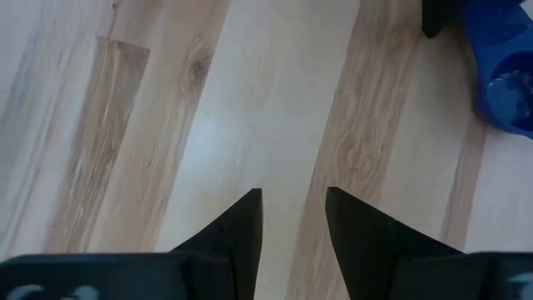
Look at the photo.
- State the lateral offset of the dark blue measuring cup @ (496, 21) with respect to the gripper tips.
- 5.1 inches right, approximately.
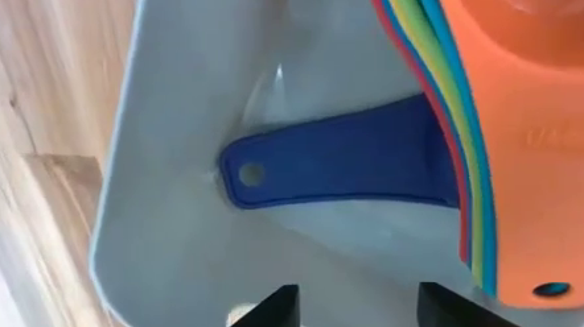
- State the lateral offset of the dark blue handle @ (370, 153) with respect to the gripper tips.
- 0.4 inches right, approximately.
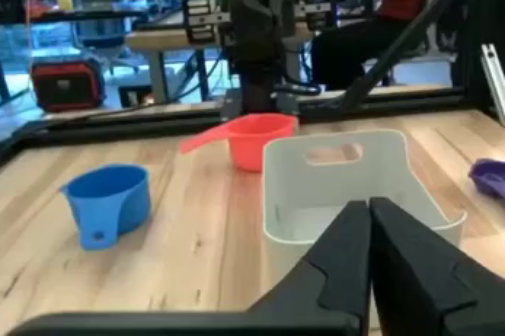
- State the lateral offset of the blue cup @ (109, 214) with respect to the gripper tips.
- 8.3 inches left, approximately.
